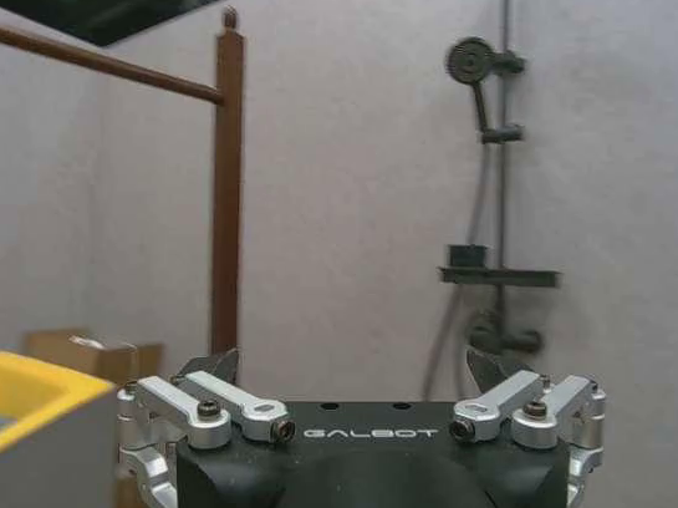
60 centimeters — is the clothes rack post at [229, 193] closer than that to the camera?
no
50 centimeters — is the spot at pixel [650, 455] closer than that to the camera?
no
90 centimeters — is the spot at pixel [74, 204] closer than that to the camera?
no
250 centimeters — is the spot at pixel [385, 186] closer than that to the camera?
yes
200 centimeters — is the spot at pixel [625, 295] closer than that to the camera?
yes
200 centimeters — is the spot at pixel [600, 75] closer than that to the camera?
yes
